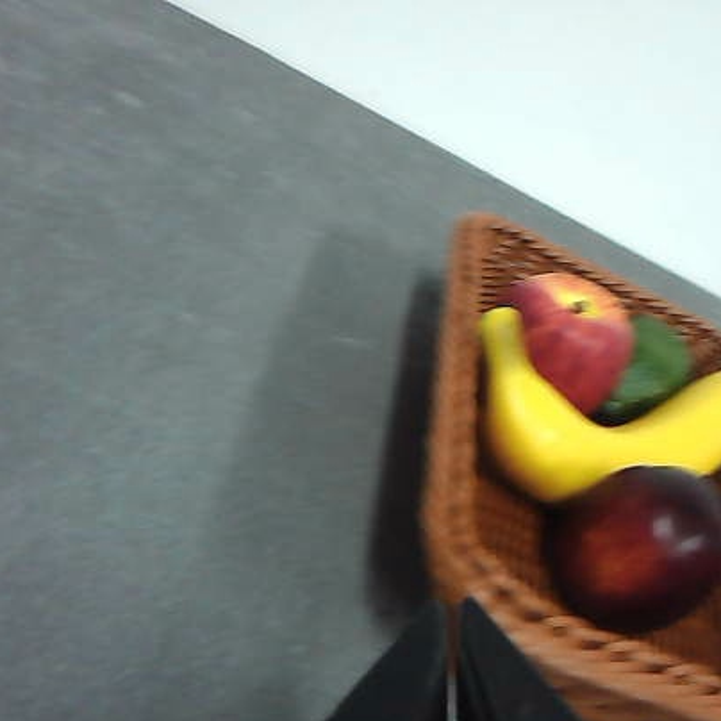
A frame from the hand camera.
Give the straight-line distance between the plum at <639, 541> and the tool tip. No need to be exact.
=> 19 cm.
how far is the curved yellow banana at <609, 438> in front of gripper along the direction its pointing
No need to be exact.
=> I'd say 22 cm.
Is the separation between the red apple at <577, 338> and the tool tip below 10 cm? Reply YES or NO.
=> NO
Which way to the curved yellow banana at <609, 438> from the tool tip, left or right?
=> Right, that's it.
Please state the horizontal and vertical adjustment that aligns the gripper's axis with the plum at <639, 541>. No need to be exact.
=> The gripper should go 7 cm right and 7 cm down.
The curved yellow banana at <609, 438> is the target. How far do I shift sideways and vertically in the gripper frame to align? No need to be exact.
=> It's 7 cm right and 5 cm down.
